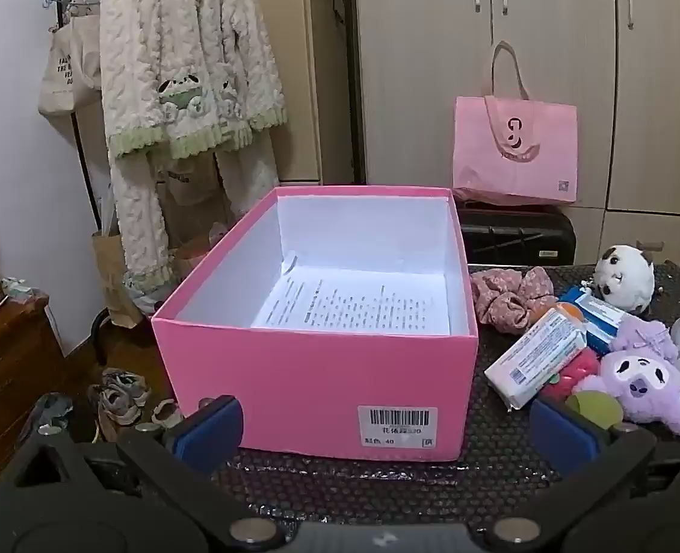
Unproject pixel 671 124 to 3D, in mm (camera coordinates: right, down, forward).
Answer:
(924, -448, 965)

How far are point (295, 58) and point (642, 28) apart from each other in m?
0.999

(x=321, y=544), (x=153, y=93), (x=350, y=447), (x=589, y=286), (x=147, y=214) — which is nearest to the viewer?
(x=321, y=544)

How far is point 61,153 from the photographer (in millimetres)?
1273

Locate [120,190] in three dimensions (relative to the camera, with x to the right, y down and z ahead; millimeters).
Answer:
(-514, -203, 945)

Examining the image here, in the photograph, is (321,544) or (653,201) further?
(653,201)

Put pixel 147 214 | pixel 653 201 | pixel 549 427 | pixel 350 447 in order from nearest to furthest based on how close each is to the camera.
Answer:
pixel 549 427 < pixel 350 447 < pixel 147 214 < pixel 653 201

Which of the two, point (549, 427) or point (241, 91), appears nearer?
point (549, 427)

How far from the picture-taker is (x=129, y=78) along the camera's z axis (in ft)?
2.665

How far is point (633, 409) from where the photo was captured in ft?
0.929

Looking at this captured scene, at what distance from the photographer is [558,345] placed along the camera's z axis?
313 mm

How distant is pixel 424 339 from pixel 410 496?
110 mm

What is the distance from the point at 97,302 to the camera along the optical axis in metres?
1.494

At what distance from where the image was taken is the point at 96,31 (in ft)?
3.361

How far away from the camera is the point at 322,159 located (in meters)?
1.374

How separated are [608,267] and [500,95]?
821 mm

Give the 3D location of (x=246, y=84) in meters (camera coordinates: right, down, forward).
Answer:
(-0.269, -0.537, 1.161)

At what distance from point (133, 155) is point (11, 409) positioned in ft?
2.173

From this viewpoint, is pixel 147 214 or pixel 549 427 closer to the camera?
pixel 549 427

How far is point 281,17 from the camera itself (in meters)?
1.170

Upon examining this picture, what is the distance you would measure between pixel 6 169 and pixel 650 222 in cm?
197.5

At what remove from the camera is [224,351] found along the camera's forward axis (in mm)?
271

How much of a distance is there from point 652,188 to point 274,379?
1274 millimetres
